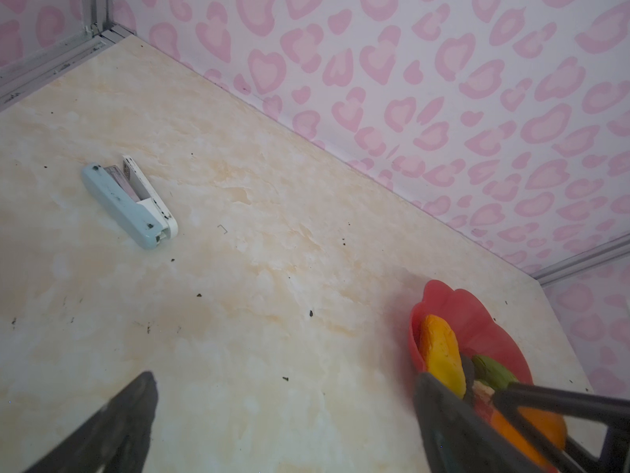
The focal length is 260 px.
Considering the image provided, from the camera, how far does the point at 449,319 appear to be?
18.34 inches

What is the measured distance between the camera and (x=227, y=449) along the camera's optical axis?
0.22m

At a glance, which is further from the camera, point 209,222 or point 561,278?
point 561,278

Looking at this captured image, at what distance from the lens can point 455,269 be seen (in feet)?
1.96

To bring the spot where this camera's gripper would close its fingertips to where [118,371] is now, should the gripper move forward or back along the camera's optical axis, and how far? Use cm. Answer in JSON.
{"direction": "forward", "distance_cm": 10.8}

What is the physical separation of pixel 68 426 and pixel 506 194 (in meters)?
0.81

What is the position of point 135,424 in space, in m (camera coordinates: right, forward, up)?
(-0.056, 0.075, -0.054)

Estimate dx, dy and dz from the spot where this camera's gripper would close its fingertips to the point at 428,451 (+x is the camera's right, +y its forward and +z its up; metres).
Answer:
(0.049, -0.001, -0.016)

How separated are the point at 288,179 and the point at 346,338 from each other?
25.1cm

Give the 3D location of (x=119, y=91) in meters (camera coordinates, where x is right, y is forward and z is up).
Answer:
(-0.279, 0.345, 0.193)

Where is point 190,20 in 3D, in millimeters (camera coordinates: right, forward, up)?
(-218, 439, 354)

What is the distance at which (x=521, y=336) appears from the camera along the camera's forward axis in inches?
23.66

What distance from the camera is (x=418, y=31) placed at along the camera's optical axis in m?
0.45

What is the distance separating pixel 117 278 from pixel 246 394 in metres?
0.16

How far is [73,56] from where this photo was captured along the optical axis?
351 millimetres

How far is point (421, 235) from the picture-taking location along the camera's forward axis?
59.7 cm

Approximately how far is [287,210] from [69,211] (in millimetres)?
265

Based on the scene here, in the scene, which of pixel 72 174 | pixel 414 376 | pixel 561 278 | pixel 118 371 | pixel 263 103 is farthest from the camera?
pixel 561 278

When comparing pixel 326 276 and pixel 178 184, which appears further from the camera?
pixel 326 276

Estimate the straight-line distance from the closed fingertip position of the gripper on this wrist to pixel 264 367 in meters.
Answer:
0.20

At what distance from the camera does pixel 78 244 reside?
0.746ft

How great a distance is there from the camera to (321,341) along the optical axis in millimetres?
326

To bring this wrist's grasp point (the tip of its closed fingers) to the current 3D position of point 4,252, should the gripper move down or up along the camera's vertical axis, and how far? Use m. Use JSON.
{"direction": "up", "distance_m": 0.038}

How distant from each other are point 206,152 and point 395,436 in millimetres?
423

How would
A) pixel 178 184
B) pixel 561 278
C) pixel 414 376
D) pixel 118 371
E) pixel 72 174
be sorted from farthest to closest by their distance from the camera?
pixel 561 278 → pixel 414 376 → pixel 178 184 → pixel 72 174 → pixel 118 371

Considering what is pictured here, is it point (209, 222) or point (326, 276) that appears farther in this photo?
point (326, 276)

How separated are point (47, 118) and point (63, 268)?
0.603ft
